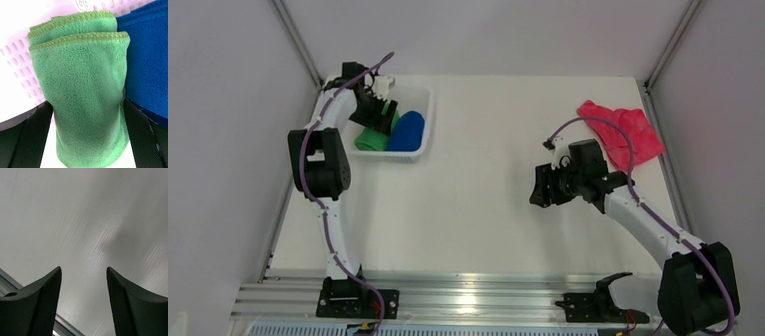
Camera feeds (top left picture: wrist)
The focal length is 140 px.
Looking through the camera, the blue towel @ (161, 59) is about 11 centimetres away.
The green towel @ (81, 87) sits 4 centimetres from the gripper's fingertips.
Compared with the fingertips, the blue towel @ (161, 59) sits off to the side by 6 centimetres to the right.
